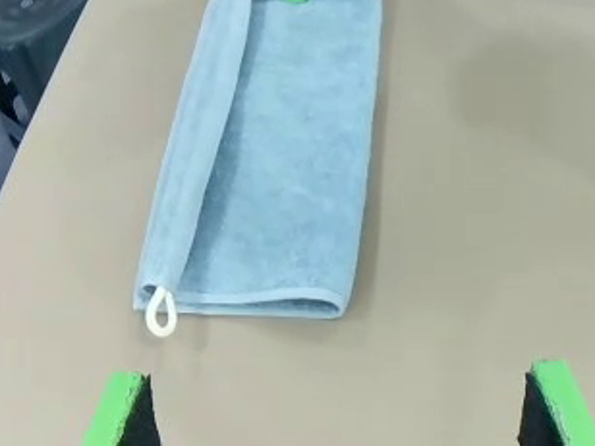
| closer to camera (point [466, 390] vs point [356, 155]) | Point [466, 390] |
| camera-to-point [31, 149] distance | 56.4 cm |
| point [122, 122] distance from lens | 56.7 cm |
